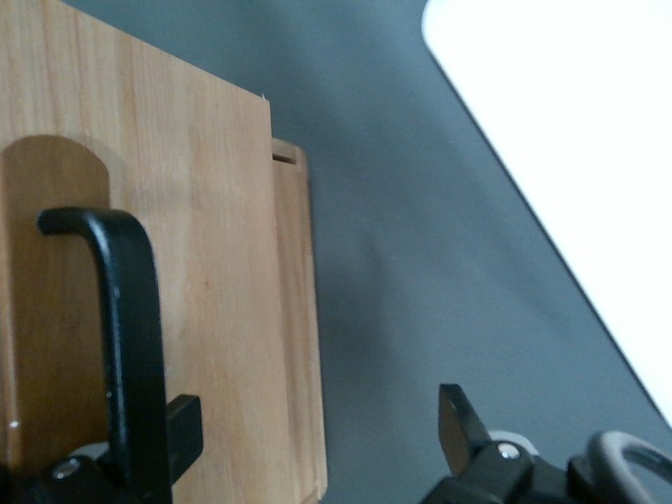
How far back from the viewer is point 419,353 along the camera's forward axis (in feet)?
1.145

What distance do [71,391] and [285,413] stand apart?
0.122 m

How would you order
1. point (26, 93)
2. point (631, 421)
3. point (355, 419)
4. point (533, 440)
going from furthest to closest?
point (355, 419) → point (533, 440) → point (631, 421) → point (26, 93)

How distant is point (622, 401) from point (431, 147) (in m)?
0.234

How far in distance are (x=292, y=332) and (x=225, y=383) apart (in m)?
0.174

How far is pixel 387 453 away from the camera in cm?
36.8

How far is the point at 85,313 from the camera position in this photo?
127mm

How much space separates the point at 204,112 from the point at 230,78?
284mm

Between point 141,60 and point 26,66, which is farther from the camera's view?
point 141,60

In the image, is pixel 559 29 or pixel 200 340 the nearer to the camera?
pixel 200 340

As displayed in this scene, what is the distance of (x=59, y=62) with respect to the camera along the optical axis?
136 mm

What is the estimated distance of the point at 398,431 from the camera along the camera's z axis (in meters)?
0.362

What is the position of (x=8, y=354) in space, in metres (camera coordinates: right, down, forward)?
(-0.091, 0.028, 0.109)

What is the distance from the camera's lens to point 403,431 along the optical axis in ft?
1.180

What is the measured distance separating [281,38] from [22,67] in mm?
316

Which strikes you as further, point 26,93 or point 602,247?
point 602,247

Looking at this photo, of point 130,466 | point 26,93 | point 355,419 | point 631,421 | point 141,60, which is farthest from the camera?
point 355,419

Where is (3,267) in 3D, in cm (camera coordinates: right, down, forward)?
(-9.2, 0.4, 11.0)

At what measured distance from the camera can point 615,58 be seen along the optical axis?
0.272m

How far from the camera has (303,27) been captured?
38.7 centimetres

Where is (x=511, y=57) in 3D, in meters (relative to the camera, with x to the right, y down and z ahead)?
(0.129, -0.147, 0.302)

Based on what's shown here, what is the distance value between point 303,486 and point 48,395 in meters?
0.305

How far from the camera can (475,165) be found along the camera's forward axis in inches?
12.57
